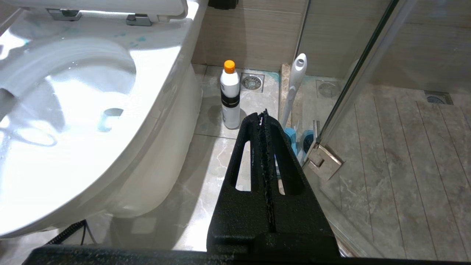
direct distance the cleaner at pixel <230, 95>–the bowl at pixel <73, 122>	0.432 m
